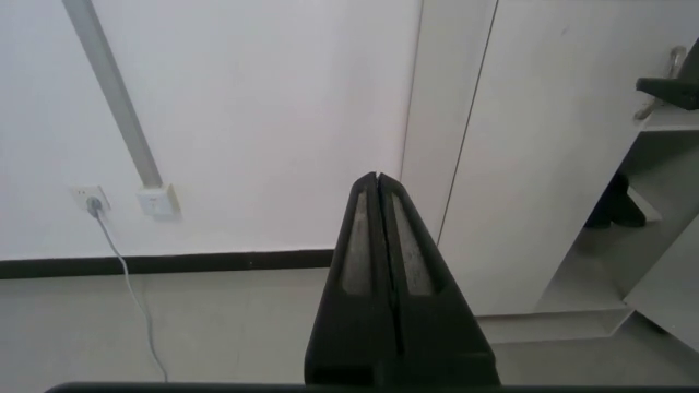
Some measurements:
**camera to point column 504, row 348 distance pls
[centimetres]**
99.0 cm

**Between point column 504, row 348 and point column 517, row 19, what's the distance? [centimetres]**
87.8 cm

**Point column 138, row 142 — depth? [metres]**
0.805 m

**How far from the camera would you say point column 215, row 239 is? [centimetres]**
102.4 cm

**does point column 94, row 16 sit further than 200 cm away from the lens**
no

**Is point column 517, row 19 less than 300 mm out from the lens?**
no

